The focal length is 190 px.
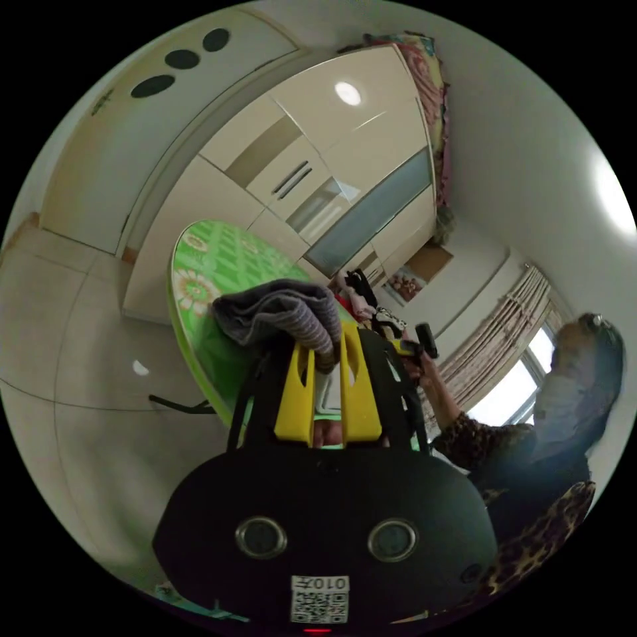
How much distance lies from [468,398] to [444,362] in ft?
1.902

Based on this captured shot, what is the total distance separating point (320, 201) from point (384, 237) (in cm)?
94.1

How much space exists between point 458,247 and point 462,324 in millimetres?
1273

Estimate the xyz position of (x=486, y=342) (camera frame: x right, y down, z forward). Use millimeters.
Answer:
(2014, 221, 1719)

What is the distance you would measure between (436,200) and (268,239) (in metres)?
2.027

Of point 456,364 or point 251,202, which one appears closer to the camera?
point 251,202

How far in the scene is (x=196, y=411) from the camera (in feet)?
2.054

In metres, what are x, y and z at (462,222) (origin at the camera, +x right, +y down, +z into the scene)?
(2.421, -1.729, 2.321)

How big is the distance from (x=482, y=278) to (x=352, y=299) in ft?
7.247

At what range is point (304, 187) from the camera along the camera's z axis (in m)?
0.889

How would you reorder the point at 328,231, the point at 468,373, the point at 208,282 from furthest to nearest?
the point at 468,373
the point at 328,231
the point at 208,282

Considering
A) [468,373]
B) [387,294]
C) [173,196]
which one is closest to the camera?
[173,196]

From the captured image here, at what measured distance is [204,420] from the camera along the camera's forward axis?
32.10 inches

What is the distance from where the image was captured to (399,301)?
2.651m

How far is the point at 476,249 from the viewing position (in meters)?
2.158

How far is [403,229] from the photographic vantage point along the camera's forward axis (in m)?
1.774

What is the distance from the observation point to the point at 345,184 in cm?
100.7

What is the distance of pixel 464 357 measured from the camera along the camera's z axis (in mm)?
1866

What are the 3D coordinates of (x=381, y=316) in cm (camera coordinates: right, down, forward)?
(74.0, -10.1, 217.7)

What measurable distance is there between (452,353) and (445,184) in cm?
216.0

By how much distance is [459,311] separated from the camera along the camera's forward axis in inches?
85.40

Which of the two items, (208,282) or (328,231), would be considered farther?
(328,231)

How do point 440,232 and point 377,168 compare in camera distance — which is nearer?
point 377,168
